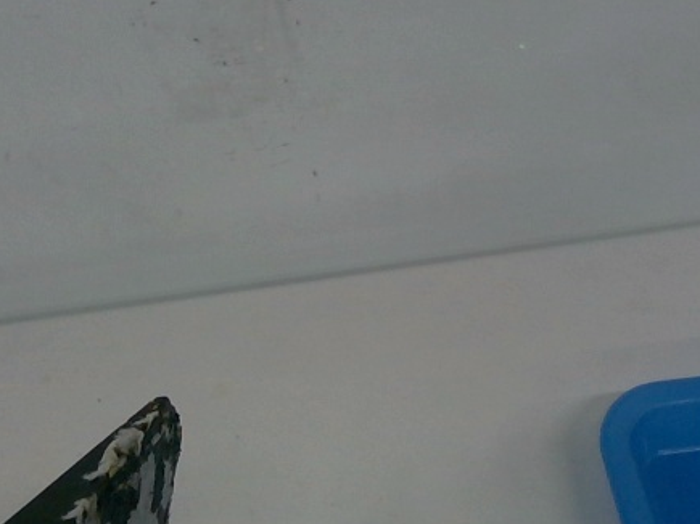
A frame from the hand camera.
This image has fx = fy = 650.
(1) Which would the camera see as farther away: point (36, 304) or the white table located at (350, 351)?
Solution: point (36, 304)
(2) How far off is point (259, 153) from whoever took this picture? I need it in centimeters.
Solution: 41.8 centimeters
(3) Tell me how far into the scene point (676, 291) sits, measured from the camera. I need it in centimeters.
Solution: 37.7 centimeters
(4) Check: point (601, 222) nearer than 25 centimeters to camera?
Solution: nope
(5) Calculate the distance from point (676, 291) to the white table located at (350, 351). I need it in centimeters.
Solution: 20.0 centimeters
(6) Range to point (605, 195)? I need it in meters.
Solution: 0.427 meters
